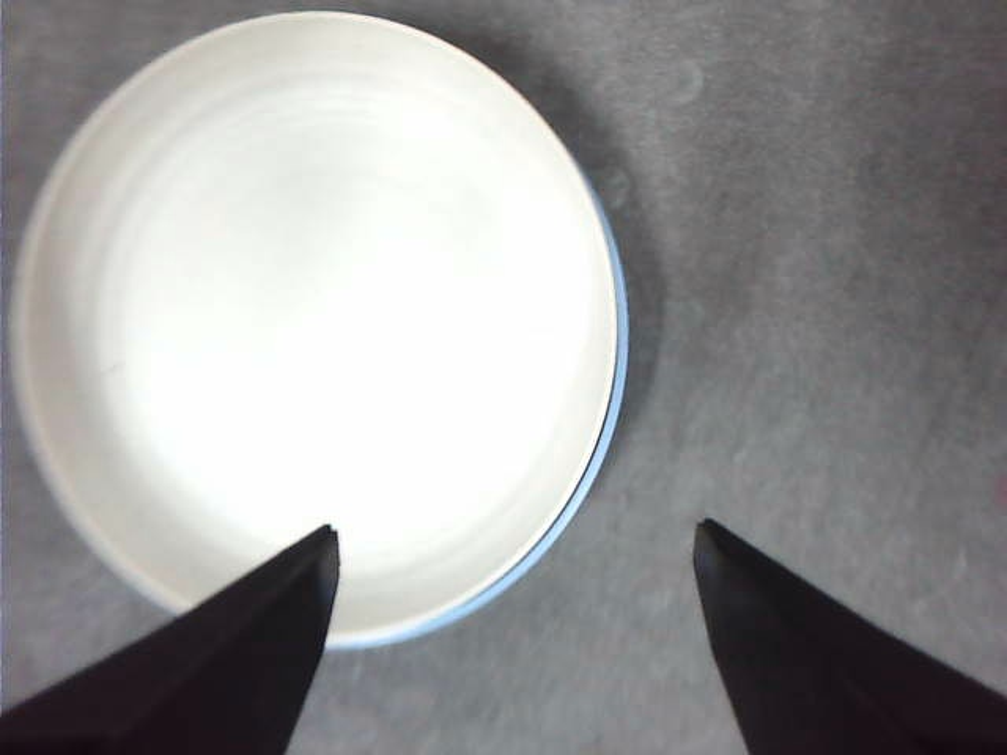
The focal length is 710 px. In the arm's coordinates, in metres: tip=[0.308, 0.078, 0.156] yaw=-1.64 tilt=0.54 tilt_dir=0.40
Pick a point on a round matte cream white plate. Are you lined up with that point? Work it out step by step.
Round matte cream white plate: at (320, 294)
Where the gripper would land: (610, 498)
Gap right in the picture ~ -0.106 m
Gap up in the picture ~ 0.073 m
Picture right, in the arm's axes = (cos(yaw), sin(yaw)) = (cos(-1.64), sin(-1.64)) = (-0.069, -0.998)
Picture up, in the arm's axes = (-sin(yaw), cos(yaw)) = (0.998, -0.069)
Move = gap right * picture right + gap up * picture up = -0.106 * (-0.069, -0.998) + 0.073 * (0.998, -0.069) = (0.080, 0.101) m
Goal = tip + move = (0.308, 0.078) + (0.080, 0.101) = (0.388, 0.179) m
Length of the move = sqrt(0.080**2 + 0.101**2) = 0.129 m
Lined up (within 0.02 m)? 0.129 >= 0.02, so no
